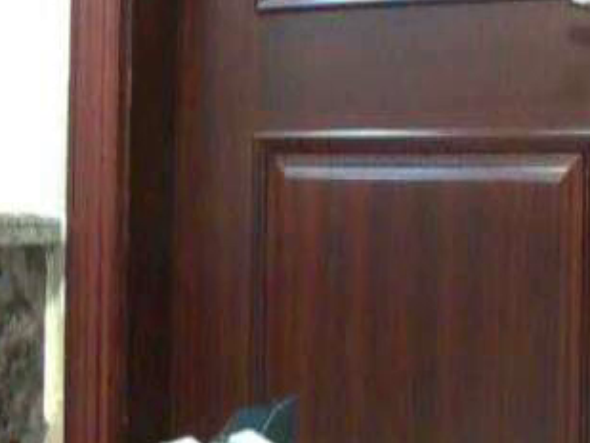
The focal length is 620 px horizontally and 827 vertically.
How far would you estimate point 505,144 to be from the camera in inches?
28.91

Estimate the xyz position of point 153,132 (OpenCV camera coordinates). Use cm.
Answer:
(-17.7, -8.8, 86.1)

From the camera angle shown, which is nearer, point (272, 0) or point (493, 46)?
point (493, 46)

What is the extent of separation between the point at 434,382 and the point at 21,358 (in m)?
0.495

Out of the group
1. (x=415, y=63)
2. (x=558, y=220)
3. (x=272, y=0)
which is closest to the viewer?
(x=558, y=220)

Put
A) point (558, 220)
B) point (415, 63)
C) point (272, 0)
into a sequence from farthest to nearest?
point (272, 0), point (415, 63), point (558, 220)

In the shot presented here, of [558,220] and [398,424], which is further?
[398,424]

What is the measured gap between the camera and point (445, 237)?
765 mm

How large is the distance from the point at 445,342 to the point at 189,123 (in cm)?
41.7

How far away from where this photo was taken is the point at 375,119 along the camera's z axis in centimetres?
80.2

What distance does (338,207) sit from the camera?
82.2cm

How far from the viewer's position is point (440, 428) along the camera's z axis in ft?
2.528

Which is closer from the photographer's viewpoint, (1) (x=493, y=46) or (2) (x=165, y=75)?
(1) (x=493, y=46)

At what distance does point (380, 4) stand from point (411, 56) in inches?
2.60

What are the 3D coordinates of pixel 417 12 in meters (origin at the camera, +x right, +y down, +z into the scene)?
(0.157, -0.202, 0.779)

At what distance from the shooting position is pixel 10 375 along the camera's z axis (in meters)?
0.802

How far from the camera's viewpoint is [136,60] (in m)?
0.830

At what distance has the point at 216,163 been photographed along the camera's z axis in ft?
2.912

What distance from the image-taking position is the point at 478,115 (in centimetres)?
74.8

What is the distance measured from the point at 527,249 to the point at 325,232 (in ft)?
0.862

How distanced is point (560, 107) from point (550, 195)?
0.081 m

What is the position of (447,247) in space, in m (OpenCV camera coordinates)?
(0.193, 0.023, 0.764)

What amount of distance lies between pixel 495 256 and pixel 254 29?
0.396 metres
